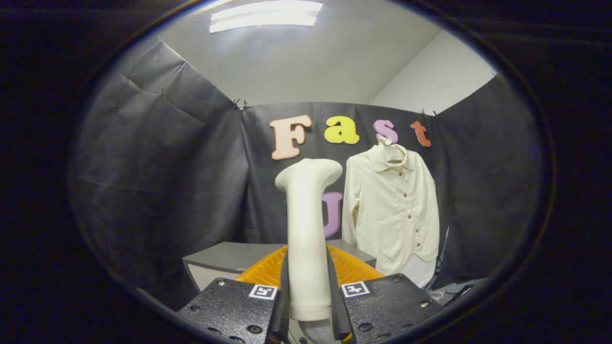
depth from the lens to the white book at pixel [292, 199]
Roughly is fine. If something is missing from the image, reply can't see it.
can't see it
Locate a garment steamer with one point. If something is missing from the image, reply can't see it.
[307, 229]
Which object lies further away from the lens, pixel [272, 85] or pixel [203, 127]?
Pixel [272, 85].
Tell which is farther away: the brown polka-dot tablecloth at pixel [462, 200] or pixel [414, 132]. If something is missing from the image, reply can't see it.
can't see it
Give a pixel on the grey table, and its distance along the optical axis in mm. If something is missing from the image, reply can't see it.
[225, 258], 356 millimetres
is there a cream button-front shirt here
Yes.
